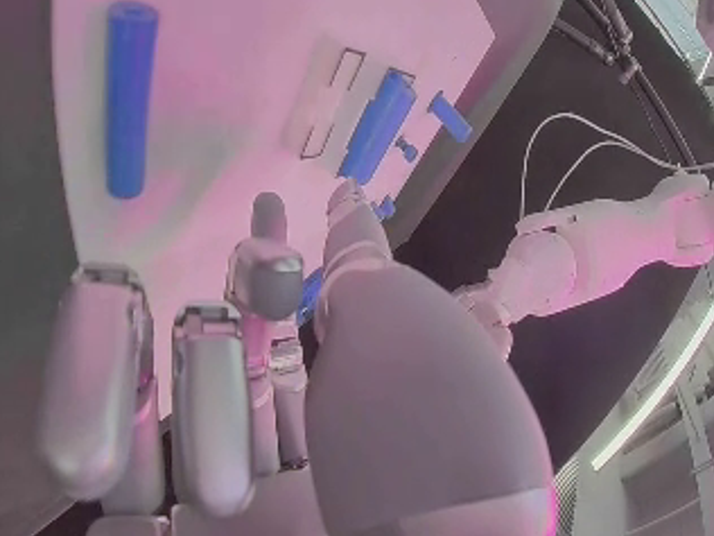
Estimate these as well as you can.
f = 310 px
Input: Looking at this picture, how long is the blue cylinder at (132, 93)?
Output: 5.0 cm
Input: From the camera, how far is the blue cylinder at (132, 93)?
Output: 6.9 cm
